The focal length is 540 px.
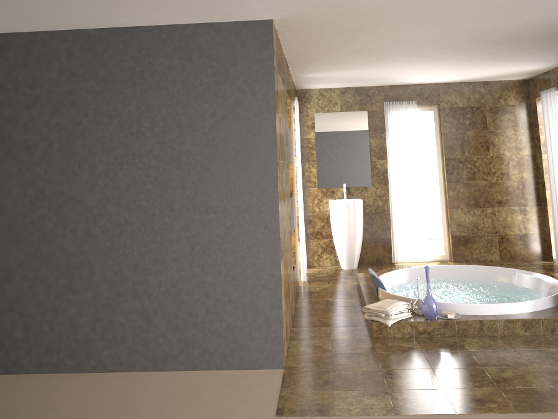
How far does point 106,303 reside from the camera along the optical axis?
13.6 ft

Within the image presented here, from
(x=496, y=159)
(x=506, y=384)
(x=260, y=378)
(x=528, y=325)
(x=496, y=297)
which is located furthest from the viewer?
(x=496, y=159)

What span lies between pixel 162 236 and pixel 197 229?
0.26m

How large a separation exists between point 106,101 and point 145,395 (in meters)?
2.01

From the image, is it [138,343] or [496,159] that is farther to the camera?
[496,159]

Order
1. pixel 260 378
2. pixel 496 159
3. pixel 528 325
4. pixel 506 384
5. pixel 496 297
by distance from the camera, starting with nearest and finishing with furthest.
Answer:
pixel 506 384, pixel 260 378, pixel 528 325, pixel 496 297, pixel 496 159

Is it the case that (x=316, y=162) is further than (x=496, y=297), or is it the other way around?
(x=316, y=162)

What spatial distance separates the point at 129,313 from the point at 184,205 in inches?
33.2

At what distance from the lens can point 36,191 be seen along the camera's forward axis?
4131 mm

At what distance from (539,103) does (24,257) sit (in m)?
6.53

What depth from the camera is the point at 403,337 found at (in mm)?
4622

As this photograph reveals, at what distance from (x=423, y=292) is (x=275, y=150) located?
8.50 feet

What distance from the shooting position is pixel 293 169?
6.27 metres

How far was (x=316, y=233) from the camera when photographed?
7.83 meters

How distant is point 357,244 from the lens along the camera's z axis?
743 centimetres

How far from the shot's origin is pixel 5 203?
416cm

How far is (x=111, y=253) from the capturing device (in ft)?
13.5

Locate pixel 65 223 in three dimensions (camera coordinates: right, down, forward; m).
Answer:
(-1.57, 0.09, 4.13)

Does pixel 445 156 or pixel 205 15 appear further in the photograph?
pixel 445 156

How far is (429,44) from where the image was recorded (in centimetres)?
494

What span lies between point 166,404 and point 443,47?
3841 millimetres

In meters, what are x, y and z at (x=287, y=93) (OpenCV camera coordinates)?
(0.09, -1.20, 5.52)

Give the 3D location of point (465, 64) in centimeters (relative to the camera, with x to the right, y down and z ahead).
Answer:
(220, -167, 608)
